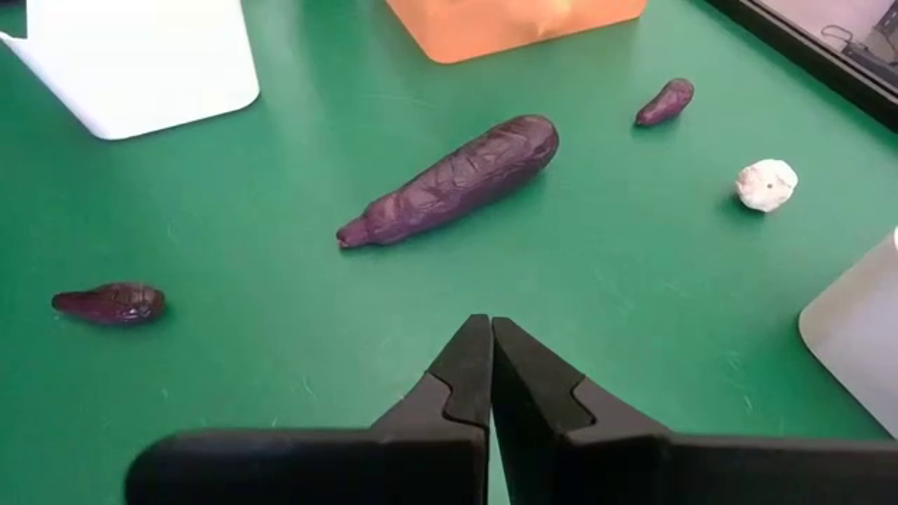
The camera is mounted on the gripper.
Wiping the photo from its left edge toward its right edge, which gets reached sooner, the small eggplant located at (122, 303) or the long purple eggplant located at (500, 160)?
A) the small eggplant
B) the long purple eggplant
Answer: A
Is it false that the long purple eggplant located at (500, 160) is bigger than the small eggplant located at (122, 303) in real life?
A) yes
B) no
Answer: B
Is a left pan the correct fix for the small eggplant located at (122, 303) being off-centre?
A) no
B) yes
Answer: B
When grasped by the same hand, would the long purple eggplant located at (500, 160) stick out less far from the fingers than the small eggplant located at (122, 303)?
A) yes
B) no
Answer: B
